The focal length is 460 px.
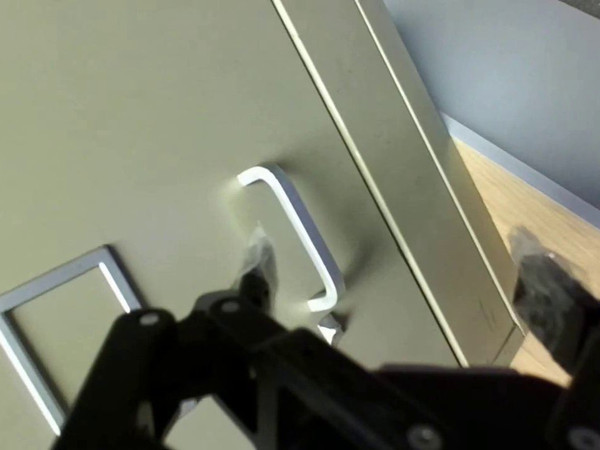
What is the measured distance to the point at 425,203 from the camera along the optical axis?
383 mm

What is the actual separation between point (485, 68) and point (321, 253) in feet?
1.41

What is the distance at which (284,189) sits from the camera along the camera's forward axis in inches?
10.31

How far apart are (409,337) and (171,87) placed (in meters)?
0.23

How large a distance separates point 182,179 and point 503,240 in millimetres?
319

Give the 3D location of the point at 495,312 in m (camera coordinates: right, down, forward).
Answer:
(0.172, 0.076, 0.401)

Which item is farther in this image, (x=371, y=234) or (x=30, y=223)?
(x=371, y=234)

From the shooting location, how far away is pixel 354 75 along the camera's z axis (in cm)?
36.8

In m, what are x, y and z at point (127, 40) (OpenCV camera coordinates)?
(-0.097, -0.104, 0.258)

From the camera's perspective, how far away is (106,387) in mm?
87

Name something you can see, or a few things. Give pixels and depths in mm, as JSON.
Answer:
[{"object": "handle", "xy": [304, 235], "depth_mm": 264}]

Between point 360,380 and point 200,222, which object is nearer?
point 360,380

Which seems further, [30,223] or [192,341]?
[30,223]

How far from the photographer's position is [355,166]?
34.8 centimetres

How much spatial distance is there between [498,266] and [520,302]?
0.935 ft

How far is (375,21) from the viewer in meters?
0.41

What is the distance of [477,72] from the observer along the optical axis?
55.8 cm

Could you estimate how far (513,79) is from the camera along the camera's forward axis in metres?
0.57
